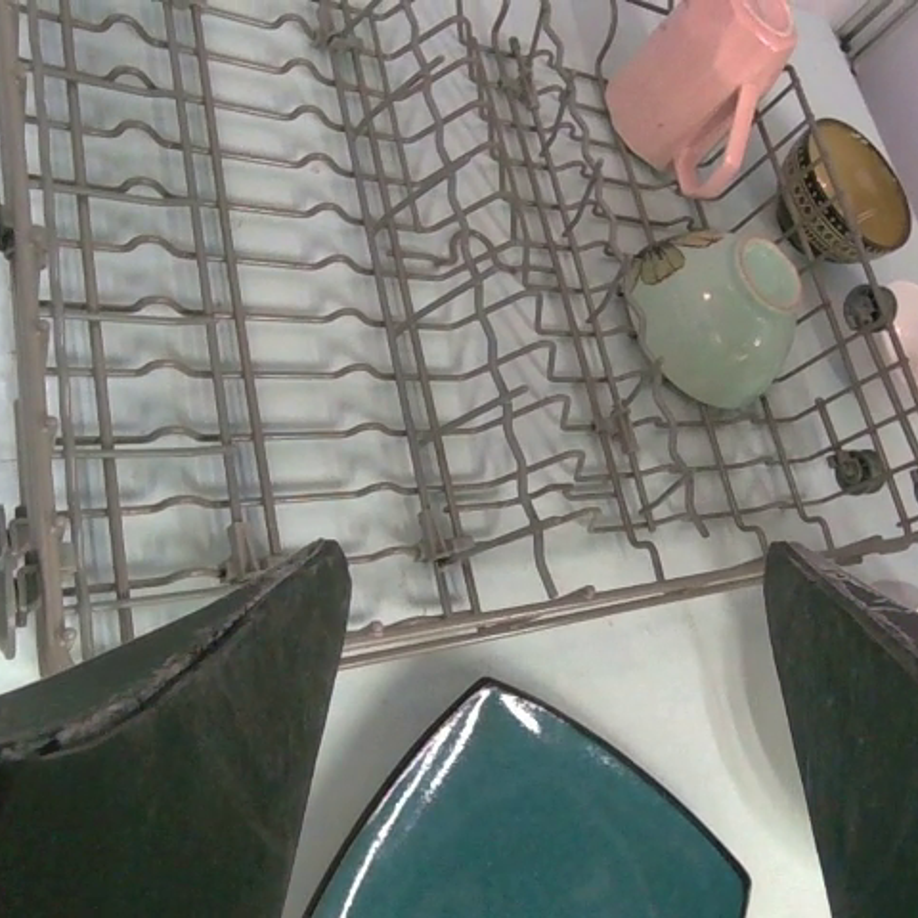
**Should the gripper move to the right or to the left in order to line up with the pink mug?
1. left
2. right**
2

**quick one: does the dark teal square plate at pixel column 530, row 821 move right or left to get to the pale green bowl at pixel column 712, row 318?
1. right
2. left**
1

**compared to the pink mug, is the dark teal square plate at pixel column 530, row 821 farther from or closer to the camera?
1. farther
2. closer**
2

